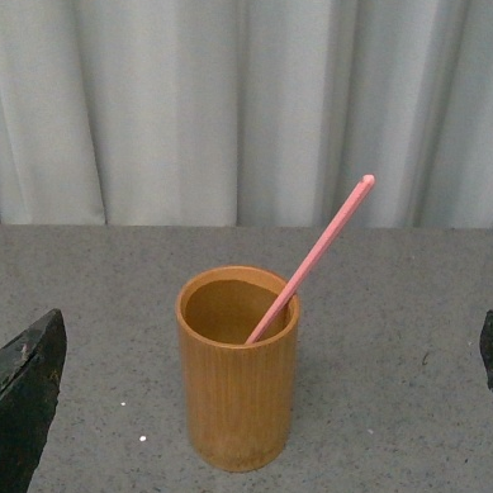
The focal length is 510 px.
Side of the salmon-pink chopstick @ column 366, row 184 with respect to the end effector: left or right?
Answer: right
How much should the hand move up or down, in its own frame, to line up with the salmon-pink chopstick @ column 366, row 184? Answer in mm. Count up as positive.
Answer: -68
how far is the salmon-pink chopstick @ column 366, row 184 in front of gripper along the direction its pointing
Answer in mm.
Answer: 193
